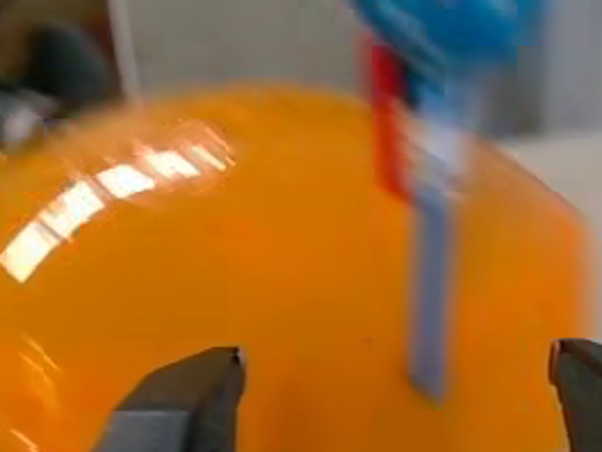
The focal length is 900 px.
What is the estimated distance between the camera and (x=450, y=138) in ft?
0.374

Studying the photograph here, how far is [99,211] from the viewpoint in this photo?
0.164 m

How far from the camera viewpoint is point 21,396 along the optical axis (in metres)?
0.144

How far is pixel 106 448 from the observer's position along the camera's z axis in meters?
0.073

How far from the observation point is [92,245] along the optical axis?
15.9 centimetres

